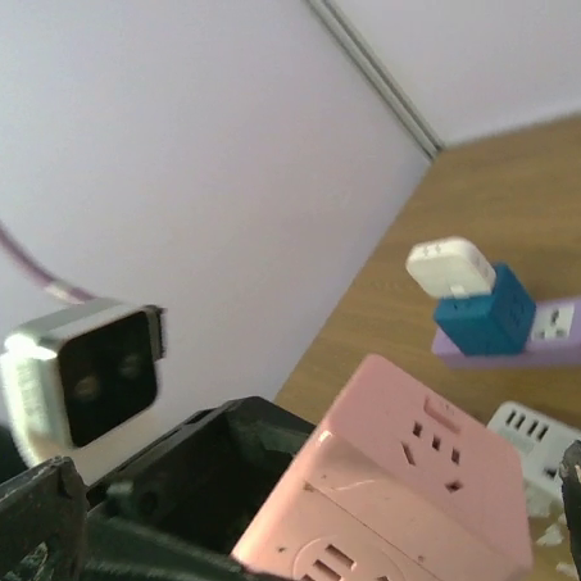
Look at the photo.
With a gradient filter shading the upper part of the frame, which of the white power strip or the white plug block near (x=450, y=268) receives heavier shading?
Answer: the white plug block
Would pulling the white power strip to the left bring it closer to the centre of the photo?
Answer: yes
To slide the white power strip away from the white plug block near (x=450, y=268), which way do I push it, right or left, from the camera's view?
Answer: right
